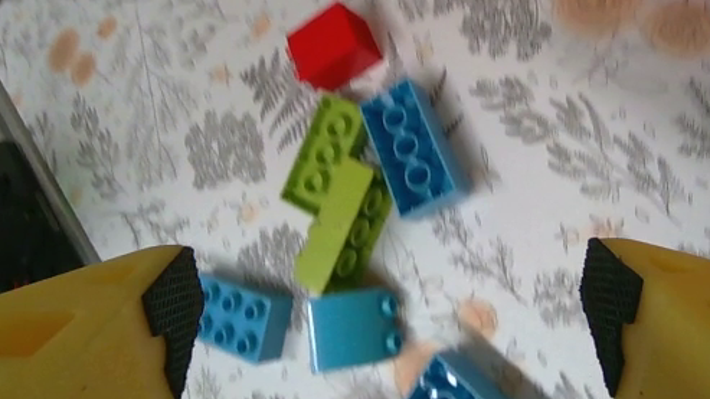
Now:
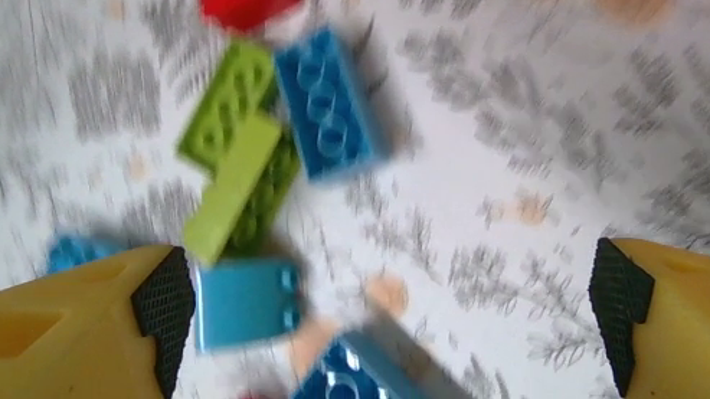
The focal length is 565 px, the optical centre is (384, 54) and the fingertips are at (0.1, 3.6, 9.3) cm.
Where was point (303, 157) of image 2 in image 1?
[393, 195]
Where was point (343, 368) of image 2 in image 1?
[443, 384]
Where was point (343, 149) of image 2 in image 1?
[428, 186]
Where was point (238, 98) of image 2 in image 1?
[332, 146]
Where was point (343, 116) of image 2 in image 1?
[426, 156]
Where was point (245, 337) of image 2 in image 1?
[353, 361]
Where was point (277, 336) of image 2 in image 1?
[382, 359]
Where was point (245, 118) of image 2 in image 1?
[340, 163]
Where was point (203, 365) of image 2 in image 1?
[318, 387]
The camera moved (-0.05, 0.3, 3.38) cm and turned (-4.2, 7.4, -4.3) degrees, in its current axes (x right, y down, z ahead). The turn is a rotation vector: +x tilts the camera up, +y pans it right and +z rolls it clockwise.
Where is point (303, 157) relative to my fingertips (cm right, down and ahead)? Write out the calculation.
Same point in image 1: (393, 195)
Lens distortion: small
Without the rotation = (393, 195) rotated by (4.2, -7.4, 4.3) degrees = (311, 150)
Parallax in x = 311 - 303 = 8 px, too small to triangulate
Estimated depth ≈ 23.4 cm
Right of the camera = (x - centre x) * depth / focal length = (303 - 384) * 23.4 / 565 = -3.4 cm
Down from the camera = (y - centre y) * depth / focal length = (157 - 54) * 23.4 / 565 = 4.3 cm
Offset = (right, down, depth) - fingertips = (-3.4, 4.3, 23.4) - (0.1, 3.6, 9.3) = (-3.5, 0.7, 14.1) cm
Would the fingertips close on that exact spot? no
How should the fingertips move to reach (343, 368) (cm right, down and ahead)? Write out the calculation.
Same point in image 1: (443, 384)
Lens distortion: small
Without the rotation = (443, 384) rotated by (4.2, -7.4, 4.3) degrees = (347, 331)
Parallax in y = 331 - 368 = -37 px
Pixels from centre = 331 - 54 = 277 px
Depth = (focal length * move down - pixels from centre * move ahead) / parallax = (565 * 0.3 - 277 * 3.38) / (-37) = (169.5 - 936.26) / (-37) = -766.76 / (-37) = 20.7 cm
Right of the camera = (x - centre x) * depth / focal length = (343 - 384) * 20.7 / 565 = -1.5 cm
Down from the camera = (y - centre y) * depth / focal length = (368 - 54) * 20.7 / 565 = 11.5 cm
Offset = (right, down, depth) - fingertips = (-1.5, 11.5, 20.7) - (0.1, 3.6, 9.3) = (-1.6, 7.9, 11.4) cm
Would the fingertips close on that exact spot? no
